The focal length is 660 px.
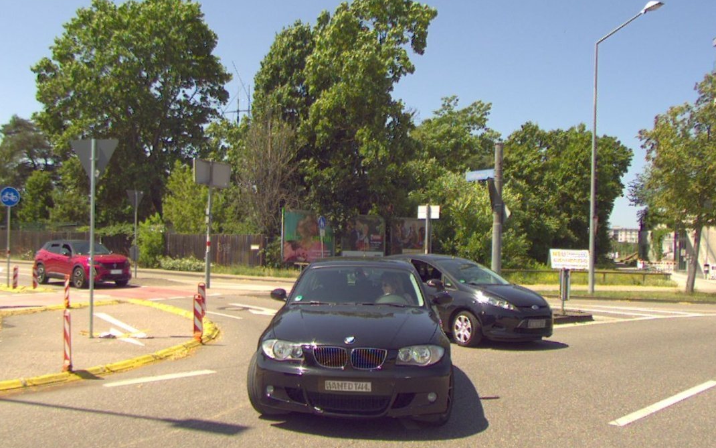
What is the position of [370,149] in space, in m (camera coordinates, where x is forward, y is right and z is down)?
(32.09, 0.51, -3.39)

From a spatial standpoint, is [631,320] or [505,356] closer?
[505,356]

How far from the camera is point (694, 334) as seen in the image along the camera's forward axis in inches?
521

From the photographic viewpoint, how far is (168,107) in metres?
48.9

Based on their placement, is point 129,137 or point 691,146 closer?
point 691,146

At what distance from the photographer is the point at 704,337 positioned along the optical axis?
12619 millimetres

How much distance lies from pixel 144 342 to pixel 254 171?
25988mm

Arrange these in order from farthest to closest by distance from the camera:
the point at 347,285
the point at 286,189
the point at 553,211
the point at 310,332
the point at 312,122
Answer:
the point at 553,211 > the point at 286,189 > the point at 312,122 > the point at 347,285 > the point at 310,332

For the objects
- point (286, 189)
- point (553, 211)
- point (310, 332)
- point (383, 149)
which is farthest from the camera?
point (553, 211)

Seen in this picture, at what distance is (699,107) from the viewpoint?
1134 inches

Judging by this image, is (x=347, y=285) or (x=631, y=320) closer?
(x=347, y=285)

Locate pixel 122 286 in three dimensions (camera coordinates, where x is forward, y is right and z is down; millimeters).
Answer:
(21050, -7740, 1990)

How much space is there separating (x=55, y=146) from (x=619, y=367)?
1730 inches

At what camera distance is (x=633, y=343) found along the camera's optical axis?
11.7 metres

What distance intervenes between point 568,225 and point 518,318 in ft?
232

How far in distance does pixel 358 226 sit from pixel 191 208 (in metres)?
9.63

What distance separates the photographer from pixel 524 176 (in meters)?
74.7

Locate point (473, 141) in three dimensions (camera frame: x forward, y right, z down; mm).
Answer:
(57380, 9466, -6599)

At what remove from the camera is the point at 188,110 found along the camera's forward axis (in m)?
52.2

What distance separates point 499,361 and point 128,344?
5.44m

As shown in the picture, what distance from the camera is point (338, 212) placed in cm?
3581

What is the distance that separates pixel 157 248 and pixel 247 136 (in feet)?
28.1

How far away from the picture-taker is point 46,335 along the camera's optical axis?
34.9 ft
